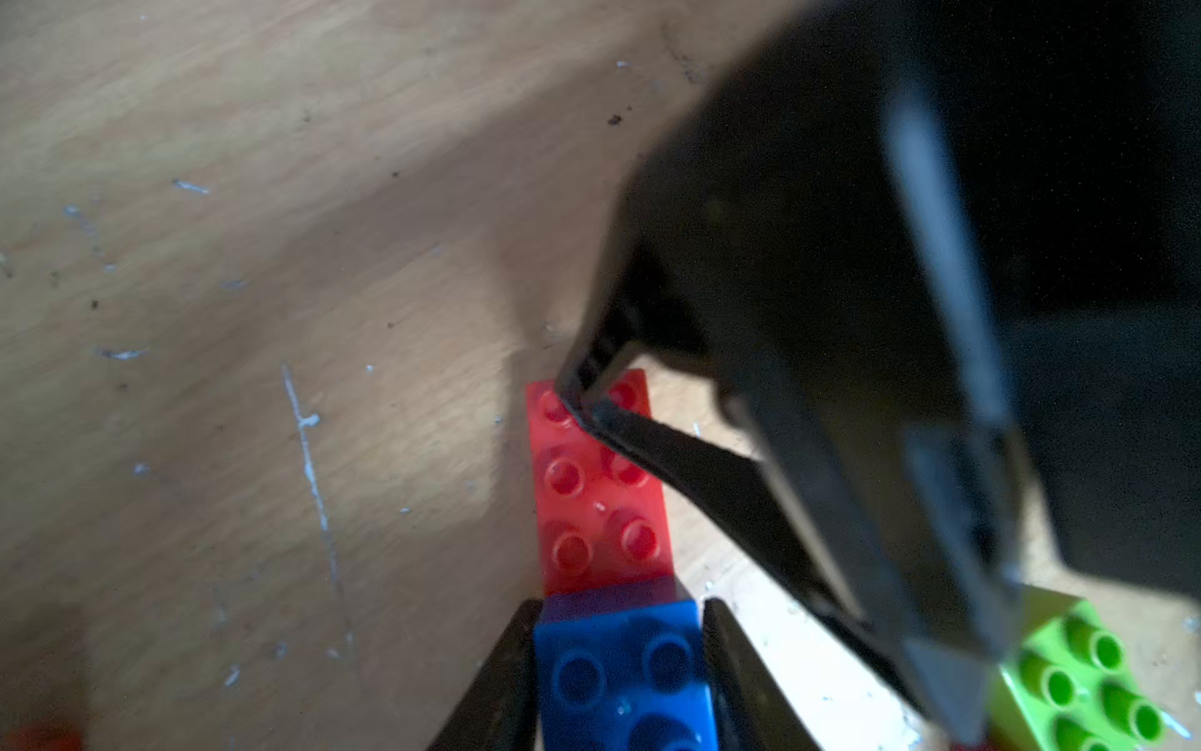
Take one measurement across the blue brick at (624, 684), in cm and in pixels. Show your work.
True size ≈ 3.1 cm
Endpoints: (539, 694), (704, 675)
Apparent size = √((704 - 539)² + (694 - 675)²) = 166 px
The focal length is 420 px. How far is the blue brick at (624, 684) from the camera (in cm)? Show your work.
Distance from the camera = focal length · true size / apparent size = 420 · 3.1 / 166 = 7.8 cm
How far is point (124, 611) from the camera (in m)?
0.105
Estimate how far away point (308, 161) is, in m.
0.132
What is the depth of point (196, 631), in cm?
10.5
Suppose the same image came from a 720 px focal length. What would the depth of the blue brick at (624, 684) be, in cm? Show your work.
Distance from the camera = focal length · true size / apparent size = 720 · 3.1 / 166 = 13.4 cm
